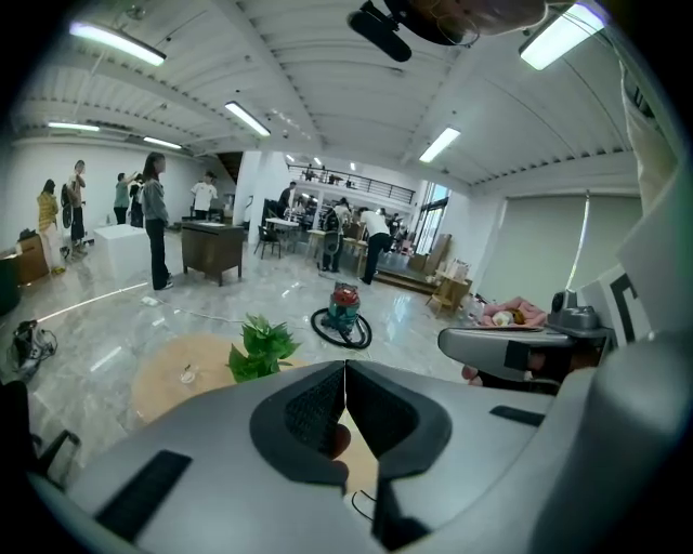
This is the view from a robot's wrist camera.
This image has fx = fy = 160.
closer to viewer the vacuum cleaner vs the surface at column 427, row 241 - the vacuum cleaner
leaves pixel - column 260, row 346
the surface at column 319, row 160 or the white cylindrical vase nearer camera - white cylindrical vase not visible
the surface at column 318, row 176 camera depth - 4.97 m
